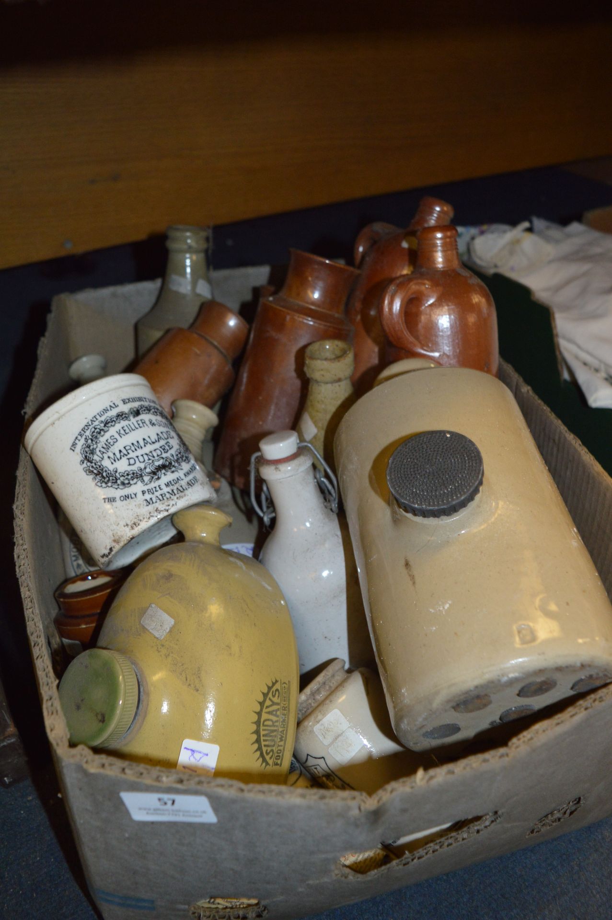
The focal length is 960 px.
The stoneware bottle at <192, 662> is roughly 18 cm across.
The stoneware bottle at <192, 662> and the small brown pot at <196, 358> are 39 cm apart.
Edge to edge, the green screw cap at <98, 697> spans 6 cm.
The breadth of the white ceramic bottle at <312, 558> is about 7 cm.
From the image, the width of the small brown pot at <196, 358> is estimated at 8 cm.
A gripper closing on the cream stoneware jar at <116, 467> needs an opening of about 11 cm.
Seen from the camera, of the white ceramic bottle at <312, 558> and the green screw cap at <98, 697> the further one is the white ceramic bottle.
